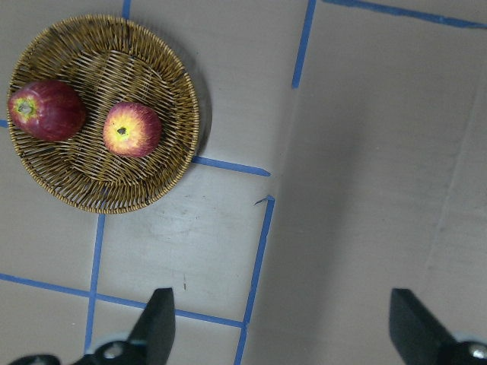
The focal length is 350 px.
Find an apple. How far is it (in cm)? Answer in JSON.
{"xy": [132, 129], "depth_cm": 42.0}
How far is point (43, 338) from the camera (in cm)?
55.4
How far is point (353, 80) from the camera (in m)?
0.469
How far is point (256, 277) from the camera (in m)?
0.521
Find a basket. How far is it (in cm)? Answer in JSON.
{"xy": [185, 163], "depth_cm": 45.6}
